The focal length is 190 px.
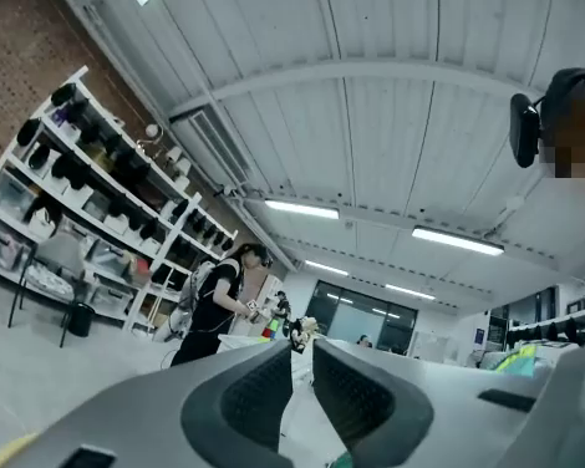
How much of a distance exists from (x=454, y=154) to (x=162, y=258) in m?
3.443

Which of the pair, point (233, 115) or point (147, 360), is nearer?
point (147, 360)

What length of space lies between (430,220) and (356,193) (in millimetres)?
1127

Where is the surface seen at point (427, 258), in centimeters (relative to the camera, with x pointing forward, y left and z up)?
(300.8, -252.8, -42.6)

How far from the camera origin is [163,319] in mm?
2153

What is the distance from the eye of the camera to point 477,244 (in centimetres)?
159.8

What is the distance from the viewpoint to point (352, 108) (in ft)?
5.067

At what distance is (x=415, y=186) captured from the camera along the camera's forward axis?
193.9cm

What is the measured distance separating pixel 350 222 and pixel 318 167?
1227 mm

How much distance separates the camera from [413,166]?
5.679 feet

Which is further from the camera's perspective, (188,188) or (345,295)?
(345,295)

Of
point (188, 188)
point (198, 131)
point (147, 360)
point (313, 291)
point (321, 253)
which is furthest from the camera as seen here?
point (313, 291)

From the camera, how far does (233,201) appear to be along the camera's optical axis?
3.614 meters

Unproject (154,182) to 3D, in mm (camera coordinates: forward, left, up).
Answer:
(2183, 1815, 702)

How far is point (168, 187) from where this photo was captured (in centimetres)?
216.3

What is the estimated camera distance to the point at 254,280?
506.7cm

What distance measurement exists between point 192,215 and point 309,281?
4.005 meters

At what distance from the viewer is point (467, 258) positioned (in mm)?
2411

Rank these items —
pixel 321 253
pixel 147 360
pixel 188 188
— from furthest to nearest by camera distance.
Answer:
pixel 321 253, pixel 188 188, pixel 147 360

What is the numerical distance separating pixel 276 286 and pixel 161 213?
416.6 cm

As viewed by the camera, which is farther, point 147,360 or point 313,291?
point 313,291

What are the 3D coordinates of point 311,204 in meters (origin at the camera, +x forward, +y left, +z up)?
(2.570, -0.263, 0.406)

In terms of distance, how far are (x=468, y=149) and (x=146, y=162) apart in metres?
3.229
